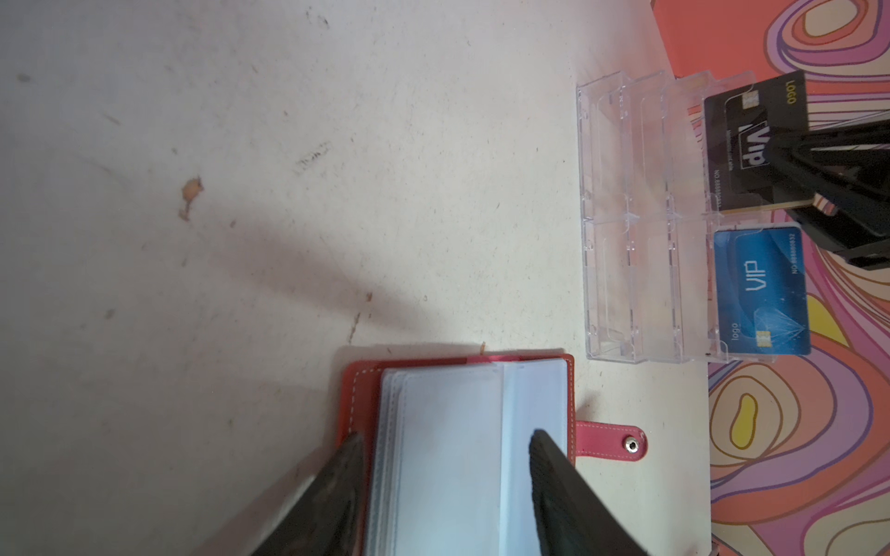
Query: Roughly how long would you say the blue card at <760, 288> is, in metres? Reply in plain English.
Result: The overall length of the blue card at <760, 288> works out to 0.087 m.
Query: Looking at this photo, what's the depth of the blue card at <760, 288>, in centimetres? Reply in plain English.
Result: Along the camera's viewing axis, the blue card at <760, 288> is 22.8 cm out.
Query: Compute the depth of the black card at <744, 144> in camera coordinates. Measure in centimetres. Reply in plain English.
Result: In this image, the depth of the black card at <744, 144> is roughly 23.2 cm.
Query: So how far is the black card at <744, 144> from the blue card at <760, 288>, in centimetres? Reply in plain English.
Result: The distance from the black card at <744, 144> to the blue card at <760, 288> is 10.1 cm.
